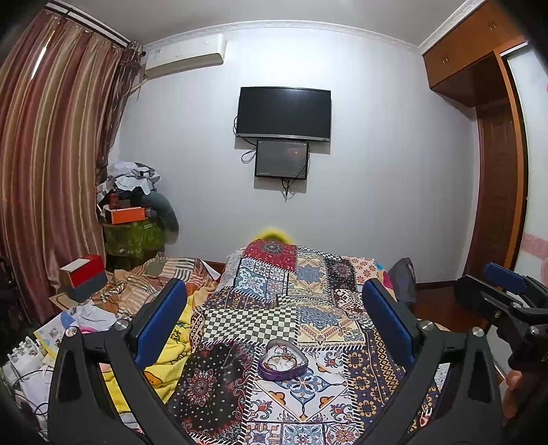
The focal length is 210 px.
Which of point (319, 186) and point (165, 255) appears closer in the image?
point (319, 186)

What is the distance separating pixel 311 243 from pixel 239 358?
140.5cm

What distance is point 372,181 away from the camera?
157.8 cm

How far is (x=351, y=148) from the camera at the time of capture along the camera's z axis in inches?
60.72

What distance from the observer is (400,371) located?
0.313 m

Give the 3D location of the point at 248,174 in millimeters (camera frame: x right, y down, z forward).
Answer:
(-213, -375, 1655)

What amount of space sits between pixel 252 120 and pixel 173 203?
1008 mm

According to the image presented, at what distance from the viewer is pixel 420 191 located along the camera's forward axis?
154.5 centimetres

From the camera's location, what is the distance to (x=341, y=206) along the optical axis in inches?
64.72

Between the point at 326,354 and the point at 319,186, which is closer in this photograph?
the point at 326,354

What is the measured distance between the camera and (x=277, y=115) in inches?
58.17

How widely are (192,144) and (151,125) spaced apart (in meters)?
0.544

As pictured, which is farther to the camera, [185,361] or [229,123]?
[229,123]

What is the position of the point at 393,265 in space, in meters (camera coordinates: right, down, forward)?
(1.100, 0.418, 1.698)

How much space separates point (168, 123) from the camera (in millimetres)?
1612

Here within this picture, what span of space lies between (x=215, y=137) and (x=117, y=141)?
118.3cm

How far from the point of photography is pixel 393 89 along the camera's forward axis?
139.1cm

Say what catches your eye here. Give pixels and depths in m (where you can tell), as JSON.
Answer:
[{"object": "patterned patchwork bedspread", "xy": [319, 325], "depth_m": 0.482}, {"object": "wardrobe", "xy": [497, 171]}, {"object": "purple heart-shaped jewelry box", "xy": [283, 360], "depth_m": 0.367}, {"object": "crumpled yellow blanket", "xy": [178, 342], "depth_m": 0.480}, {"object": "red-and-grey box", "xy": [84, 277]}]
